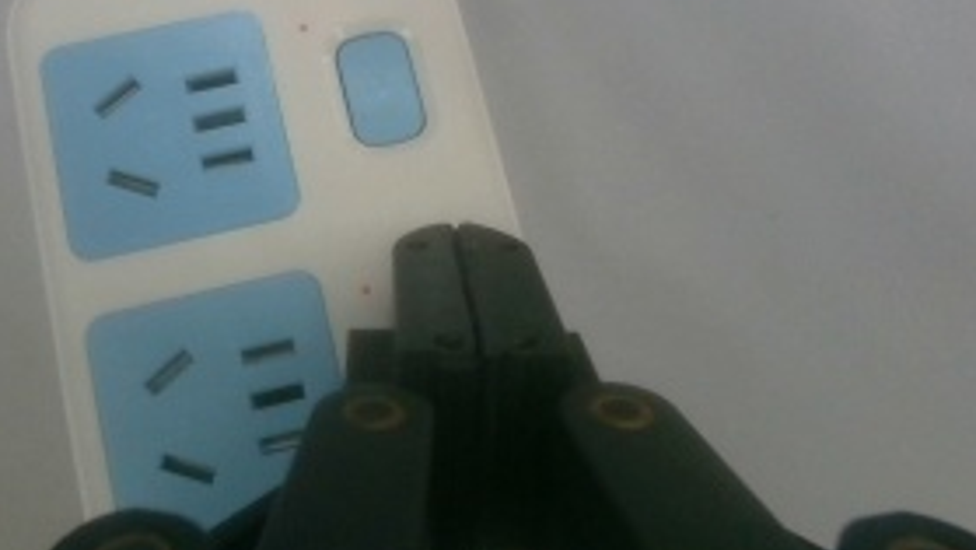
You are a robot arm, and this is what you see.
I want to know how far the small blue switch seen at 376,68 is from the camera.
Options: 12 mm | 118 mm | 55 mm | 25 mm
118 mm
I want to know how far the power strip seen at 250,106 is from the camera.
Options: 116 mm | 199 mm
116 mm
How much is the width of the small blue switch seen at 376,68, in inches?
0.4 in
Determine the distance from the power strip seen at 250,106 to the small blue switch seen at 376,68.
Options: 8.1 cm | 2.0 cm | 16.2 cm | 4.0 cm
2.0 cm
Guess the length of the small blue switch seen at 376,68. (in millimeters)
17 mm
